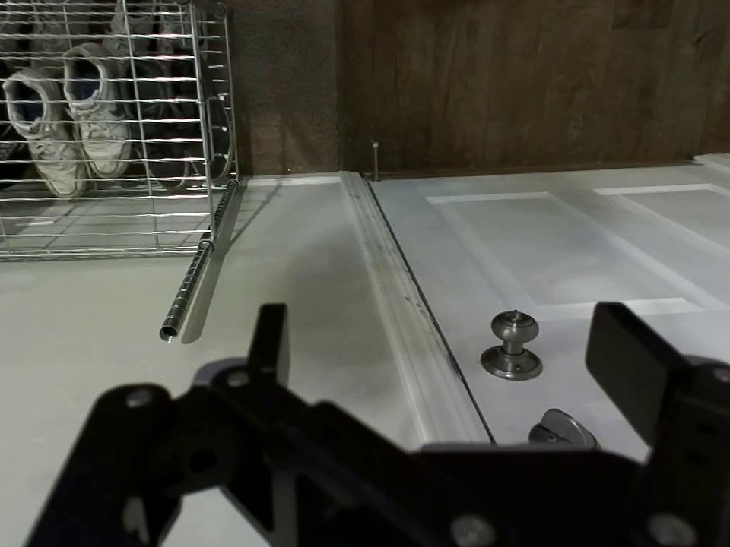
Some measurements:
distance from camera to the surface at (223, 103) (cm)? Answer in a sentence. Relative to the camera, the surface at (223, 103) sits at a depth of 120.0 centimeters.
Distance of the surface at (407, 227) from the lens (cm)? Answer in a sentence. The surface at (407, 227) appears at a camera distance of 107.2 centimeters.
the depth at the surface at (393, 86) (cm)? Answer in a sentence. The surface at (393, 86) is at a depth of 135.5 centimeters.
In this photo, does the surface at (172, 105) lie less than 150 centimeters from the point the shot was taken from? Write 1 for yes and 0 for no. 1
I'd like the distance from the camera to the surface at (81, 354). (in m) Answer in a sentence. The camera sees the surface at (81, 354) at a depth of 0.663 meters.
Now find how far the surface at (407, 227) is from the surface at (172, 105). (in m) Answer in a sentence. Measured point to point, the surface at (172, 105) and the surface at (407, 227) are 0.538 meters apart.
